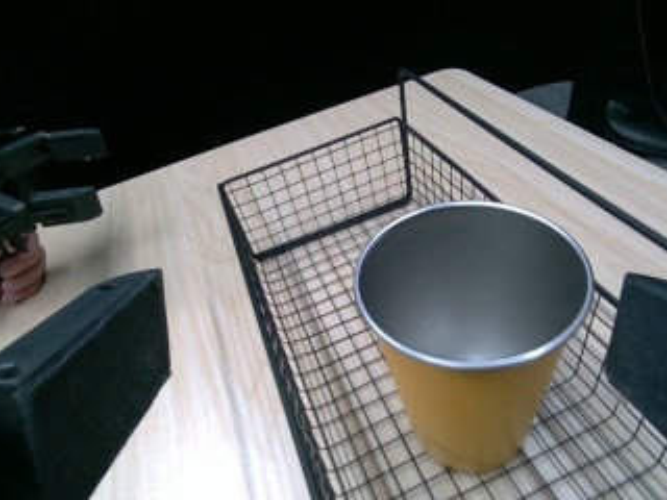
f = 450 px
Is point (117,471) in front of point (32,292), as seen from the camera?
yep

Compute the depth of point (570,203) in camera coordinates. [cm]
36.0 centimetres

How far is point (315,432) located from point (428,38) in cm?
135.2 centimetres

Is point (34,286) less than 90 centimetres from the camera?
yep

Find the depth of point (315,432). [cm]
25.8 centimetres

